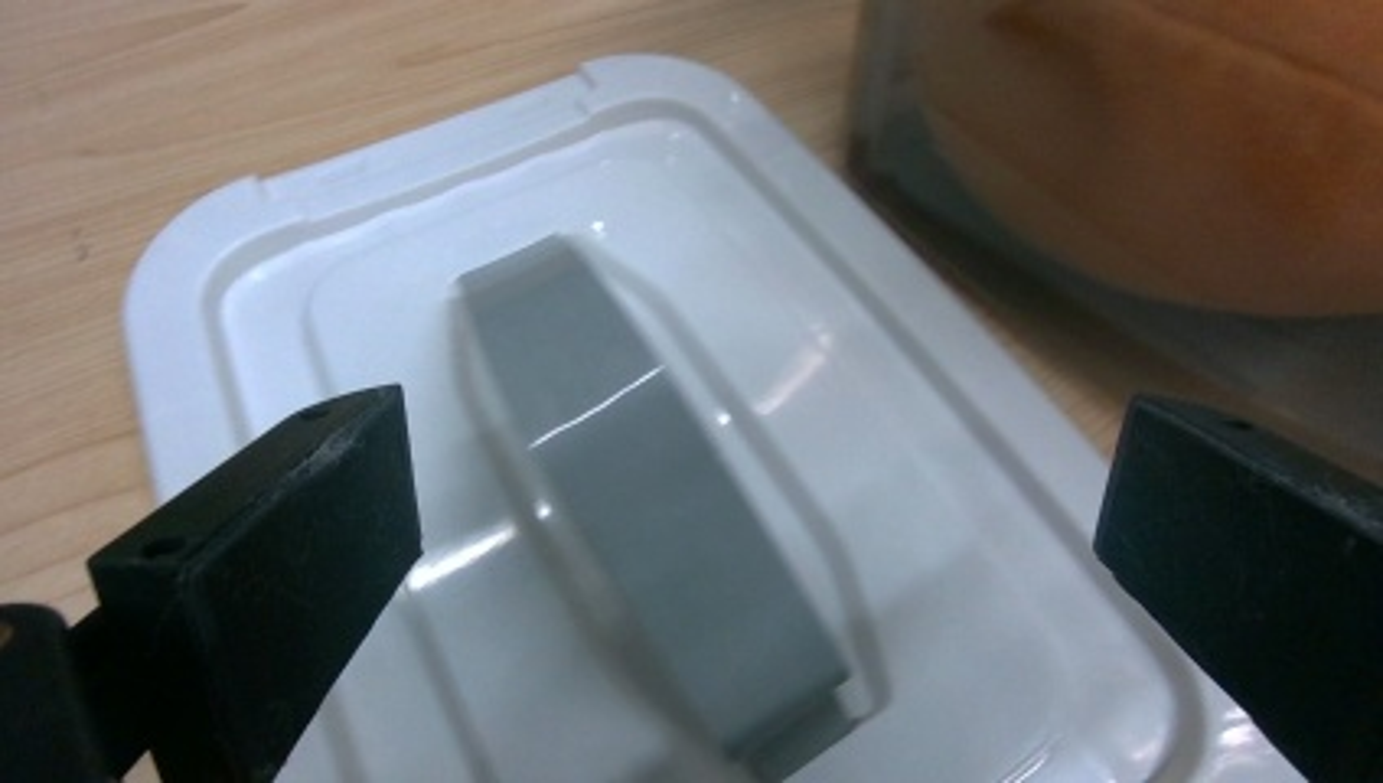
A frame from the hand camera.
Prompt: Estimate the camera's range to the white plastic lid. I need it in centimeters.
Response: The camera is 15.4 cm from the white plastic lid.

